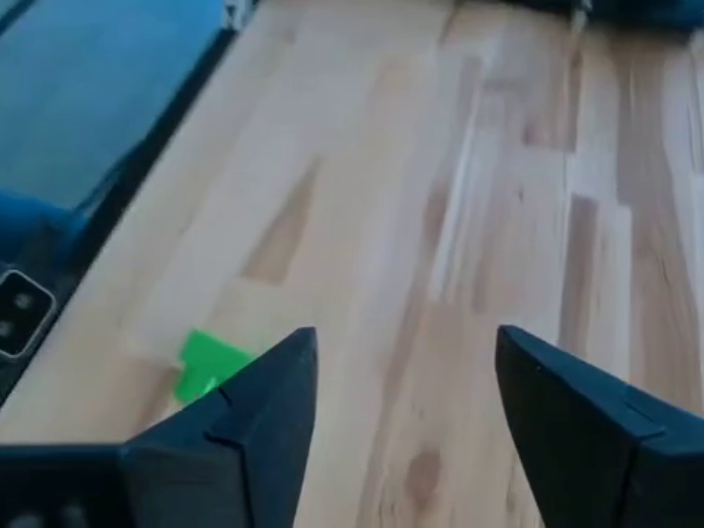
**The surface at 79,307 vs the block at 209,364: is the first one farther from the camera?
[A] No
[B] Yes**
B

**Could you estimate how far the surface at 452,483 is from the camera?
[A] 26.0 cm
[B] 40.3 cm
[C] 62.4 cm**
A

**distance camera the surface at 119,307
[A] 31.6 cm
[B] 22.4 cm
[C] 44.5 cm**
A

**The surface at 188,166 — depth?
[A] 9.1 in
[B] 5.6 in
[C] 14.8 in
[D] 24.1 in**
C

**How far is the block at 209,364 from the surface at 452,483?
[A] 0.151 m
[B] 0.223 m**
A

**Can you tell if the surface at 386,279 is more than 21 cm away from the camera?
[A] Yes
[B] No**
A

